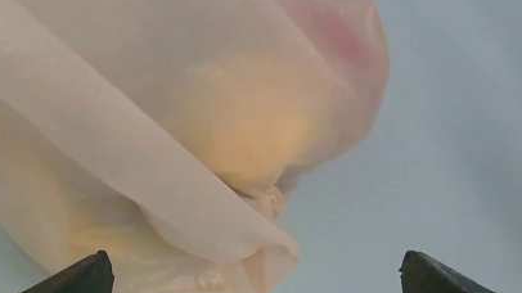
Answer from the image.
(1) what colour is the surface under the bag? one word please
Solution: blue
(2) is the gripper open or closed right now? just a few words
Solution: it's open
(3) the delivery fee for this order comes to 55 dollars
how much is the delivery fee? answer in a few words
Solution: 55 dollars
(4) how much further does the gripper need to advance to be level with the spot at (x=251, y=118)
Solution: Roughly 12 centimeters ahead of the tips.
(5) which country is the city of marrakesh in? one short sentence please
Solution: marrakesh is in morocco.
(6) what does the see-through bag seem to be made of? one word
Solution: plastic
